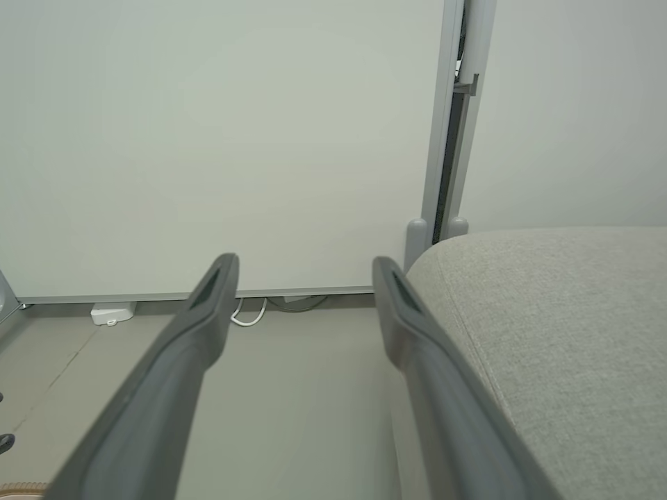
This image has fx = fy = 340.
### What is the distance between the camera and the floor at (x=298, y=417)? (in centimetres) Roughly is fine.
59 cm

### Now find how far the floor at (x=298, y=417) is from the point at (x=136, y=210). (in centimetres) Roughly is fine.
51 cm

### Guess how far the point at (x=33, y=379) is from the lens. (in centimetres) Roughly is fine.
64 cm

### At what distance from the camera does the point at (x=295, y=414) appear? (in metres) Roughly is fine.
0.59 m

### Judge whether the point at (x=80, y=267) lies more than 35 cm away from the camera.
yes

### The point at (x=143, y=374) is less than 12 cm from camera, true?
yes

